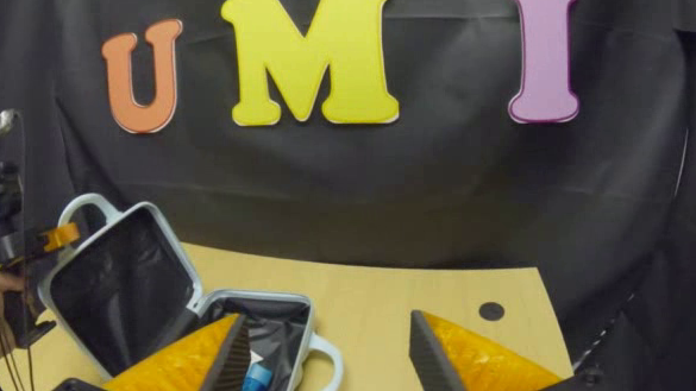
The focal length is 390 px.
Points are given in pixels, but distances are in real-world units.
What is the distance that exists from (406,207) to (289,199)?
0.843 feet

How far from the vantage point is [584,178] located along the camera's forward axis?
706 millimetres

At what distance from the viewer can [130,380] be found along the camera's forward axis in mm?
92

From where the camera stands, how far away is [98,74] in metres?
0.90

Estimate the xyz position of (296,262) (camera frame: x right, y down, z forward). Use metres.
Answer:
(-0.120, 0.180, 0.920)

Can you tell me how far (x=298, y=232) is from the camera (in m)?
0.89

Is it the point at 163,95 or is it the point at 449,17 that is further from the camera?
the point at 163,95

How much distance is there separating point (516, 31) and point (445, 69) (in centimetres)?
16.3

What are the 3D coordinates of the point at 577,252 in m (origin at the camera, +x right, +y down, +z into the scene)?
(0.524, 0.146, 0.772)

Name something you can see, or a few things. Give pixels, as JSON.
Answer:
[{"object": "blue skin care bottle", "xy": [255, 389]}]

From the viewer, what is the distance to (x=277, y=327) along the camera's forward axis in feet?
2.15

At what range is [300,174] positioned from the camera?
0.82m

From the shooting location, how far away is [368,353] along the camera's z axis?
62.7 centimetres

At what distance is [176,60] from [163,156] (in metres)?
0.28

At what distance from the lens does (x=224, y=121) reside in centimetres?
83.7

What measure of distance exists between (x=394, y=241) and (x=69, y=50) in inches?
42.82

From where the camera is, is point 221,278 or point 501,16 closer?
point 501,16
